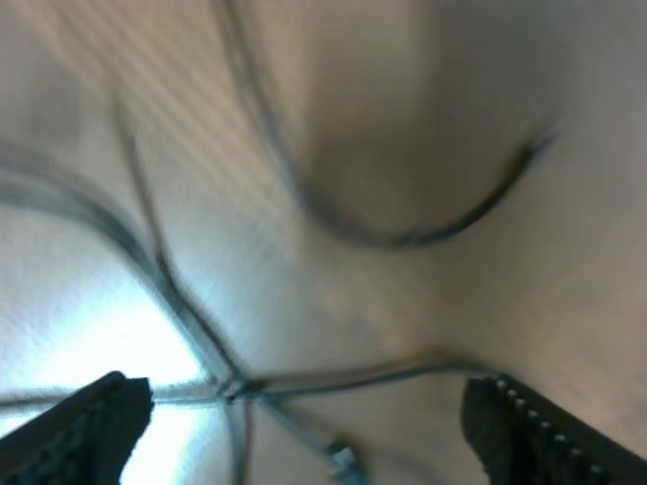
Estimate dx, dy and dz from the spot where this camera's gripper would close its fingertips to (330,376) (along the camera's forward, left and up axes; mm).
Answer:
(139, -8, -38)

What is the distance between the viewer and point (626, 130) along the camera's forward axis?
0.816 ft

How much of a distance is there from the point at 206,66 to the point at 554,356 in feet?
0.806

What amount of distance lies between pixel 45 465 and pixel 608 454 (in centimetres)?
8.2

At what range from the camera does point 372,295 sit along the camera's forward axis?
235 millimetres

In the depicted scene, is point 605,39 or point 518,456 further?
point 605,39

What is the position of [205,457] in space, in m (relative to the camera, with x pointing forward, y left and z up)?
(0.228, 0.062, -0.114)

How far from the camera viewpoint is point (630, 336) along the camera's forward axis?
0.255 meters

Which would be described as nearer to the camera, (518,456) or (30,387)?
(518,456)

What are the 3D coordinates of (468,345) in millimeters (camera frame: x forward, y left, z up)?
(243, -80, -57)

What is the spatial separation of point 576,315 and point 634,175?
0.086 metres

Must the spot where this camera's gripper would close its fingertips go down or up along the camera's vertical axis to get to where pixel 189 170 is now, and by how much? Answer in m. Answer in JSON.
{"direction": "up", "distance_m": 0.071}

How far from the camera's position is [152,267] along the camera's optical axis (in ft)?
0.722

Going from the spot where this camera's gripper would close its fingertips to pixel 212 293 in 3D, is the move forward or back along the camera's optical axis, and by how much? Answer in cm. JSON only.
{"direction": "forward", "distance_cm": 12.9}

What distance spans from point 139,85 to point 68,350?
139mm

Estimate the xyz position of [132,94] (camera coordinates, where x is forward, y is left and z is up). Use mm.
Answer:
(215, 95, 74)

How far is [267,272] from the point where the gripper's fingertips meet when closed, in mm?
136

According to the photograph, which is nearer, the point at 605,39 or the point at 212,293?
the point at 212,293

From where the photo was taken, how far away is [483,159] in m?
0.239

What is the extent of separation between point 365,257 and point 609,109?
0.526 feet

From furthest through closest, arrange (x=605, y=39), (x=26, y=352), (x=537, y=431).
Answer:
(x=605, y=39), (x=26, y=352), (x=537, y=431)

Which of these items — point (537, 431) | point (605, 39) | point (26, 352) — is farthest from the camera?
point (605, 39)

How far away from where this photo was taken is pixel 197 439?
8.94 inches

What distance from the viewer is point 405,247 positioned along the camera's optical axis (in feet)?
0.775

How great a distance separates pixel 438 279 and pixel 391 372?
2.23 inches

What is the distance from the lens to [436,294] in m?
0.240

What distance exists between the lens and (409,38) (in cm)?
23.2
